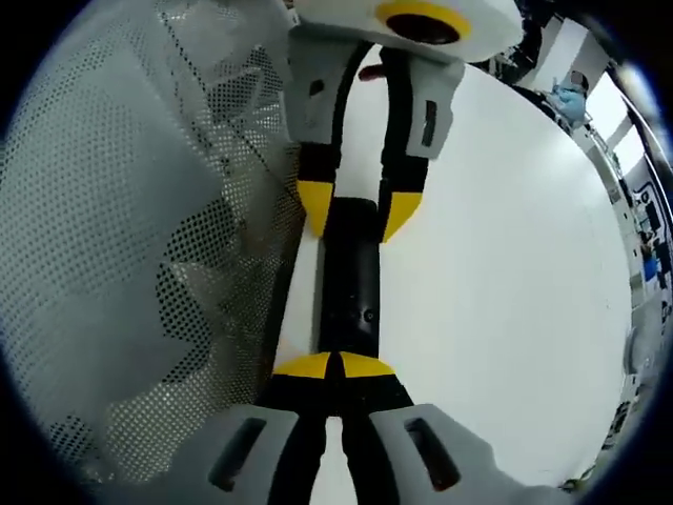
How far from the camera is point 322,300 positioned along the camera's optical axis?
13.9 cm

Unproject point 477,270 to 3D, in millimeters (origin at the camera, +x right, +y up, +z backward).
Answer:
(127, -16, -166)

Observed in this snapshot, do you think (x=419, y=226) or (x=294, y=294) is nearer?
(x=294, y=294)

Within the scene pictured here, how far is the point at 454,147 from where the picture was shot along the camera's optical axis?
0.713 feet

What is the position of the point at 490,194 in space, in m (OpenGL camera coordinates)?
(0.175, 0.066, -0.198)

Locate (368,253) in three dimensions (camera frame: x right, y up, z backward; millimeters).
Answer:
(23, 0, -148)

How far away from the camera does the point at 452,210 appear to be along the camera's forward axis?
18.4 centimetres

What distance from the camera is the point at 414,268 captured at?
0.163 m

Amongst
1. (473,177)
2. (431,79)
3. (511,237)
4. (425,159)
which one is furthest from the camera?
(473,177)

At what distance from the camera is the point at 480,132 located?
24.1 centimetres

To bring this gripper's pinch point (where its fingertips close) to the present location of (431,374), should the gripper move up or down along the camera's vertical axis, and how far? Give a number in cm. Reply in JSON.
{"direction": "down", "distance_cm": 3.6}

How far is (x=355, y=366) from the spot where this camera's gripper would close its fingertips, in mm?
42

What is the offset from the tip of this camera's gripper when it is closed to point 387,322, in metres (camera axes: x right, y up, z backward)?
(0.026, 0.006, -0.021)

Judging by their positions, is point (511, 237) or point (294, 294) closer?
point (294, 294)

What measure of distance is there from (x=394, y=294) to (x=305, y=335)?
0.229 ft

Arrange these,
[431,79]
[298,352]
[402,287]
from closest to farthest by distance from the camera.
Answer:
1. [431,79]
2. [298,352]
3. [402,287]

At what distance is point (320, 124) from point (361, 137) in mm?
125

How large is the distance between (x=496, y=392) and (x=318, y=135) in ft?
0.804

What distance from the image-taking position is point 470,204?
0.621 feet

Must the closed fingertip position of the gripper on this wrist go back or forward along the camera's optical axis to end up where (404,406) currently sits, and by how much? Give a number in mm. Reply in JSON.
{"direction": "back", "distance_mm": 69}

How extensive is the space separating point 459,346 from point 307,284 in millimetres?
128

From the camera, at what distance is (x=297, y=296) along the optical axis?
0.147 m

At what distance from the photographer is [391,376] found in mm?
77

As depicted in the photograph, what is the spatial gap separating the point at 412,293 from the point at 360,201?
79 millimetres

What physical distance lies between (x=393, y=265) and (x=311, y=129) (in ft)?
0.364

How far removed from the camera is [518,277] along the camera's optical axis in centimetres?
16.7
